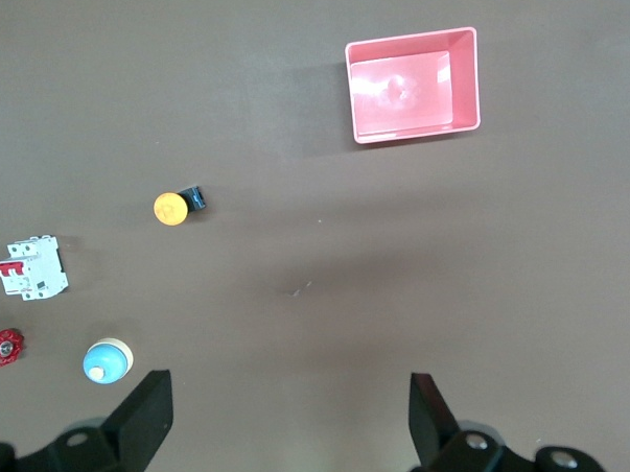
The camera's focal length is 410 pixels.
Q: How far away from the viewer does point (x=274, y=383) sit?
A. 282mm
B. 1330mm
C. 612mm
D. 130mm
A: C
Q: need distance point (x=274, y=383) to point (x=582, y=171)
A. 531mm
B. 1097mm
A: A
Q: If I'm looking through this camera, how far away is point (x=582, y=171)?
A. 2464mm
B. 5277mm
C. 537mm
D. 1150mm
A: C
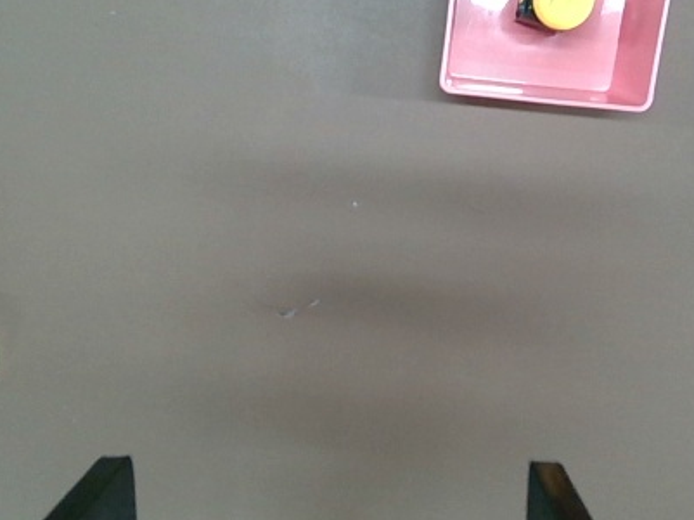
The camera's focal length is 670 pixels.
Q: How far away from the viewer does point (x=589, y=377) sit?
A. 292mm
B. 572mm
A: B
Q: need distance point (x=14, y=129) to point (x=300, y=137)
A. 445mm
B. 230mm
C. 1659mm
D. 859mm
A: B
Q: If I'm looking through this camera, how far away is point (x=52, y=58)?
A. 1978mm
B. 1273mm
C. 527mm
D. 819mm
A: C
